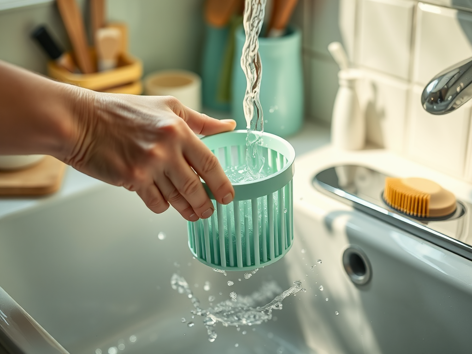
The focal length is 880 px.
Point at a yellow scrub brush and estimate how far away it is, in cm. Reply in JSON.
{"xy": [419, 197], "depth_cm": 107.9}
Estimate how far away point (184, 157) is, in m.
0.872
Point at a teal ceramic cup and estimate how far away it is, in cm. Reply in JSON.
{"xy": [273, 83], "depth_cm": 125.7}
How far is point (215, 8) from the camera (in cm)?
134.0
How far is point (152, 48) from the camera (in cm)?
137.9
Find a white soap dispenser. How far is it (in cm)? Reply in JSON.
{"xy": [347, 106], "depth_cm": 123.0}
